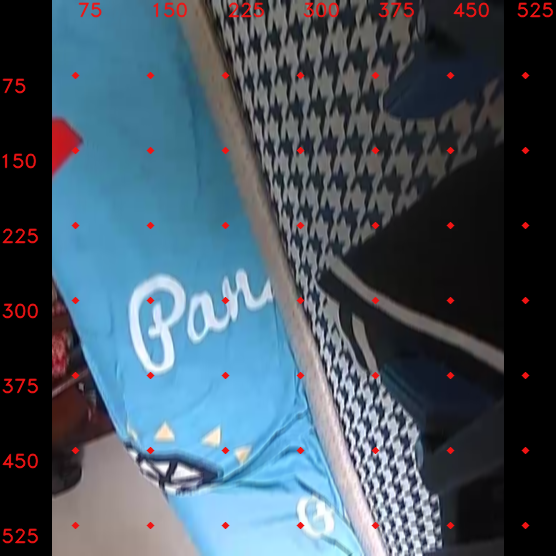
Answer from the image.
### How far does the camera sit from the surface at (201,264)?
45.3 centimetres

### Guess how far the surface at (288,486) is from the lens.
54.5 centimetres

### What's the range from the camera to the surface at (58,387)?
173.3 centimetres

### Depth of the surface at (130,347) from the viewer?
45.5 centimetres

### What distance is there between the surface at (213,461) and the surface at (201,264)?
20.3 centimetres

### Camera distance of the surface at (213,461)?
50.9 centimetres

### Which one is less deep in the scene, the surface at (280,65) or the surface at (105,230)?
the surface at (280,65)

